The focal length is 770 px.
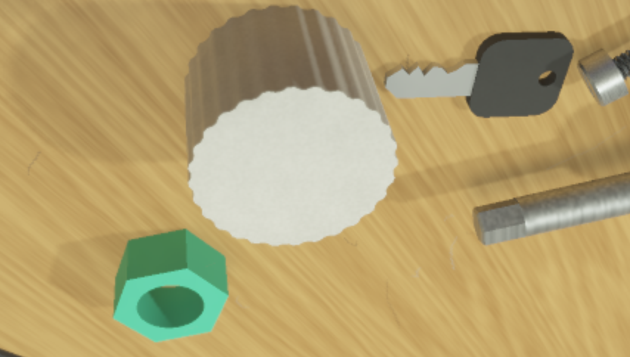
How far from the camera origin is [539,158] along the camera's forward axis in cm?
19.4

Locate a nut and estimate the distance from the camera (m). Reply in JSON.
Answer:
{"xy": [173, 303], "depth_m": 0.202}

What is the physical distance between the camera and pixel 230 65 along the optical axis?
0.471ft

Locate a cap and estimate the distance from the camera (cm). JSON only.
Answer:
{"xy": [285, 127], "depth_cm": 13.9}

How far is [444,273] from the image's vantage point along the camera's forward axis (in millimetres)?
219

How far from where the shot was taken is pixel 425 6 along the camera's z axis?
0.524 ft

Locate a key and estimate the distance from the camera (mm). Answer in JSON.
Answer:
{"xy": [495, 75], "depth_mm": 171}

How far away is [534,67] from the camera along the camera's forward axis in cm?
17.1

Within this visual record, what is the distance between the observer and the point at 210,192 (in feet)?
0.48

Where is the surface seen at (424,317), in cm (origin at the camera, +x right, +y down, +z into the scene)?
(3.2, 4.1, 23.2)

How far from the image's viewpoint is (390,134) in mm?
144

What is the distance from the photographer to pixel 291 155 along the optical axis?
0.471 ft
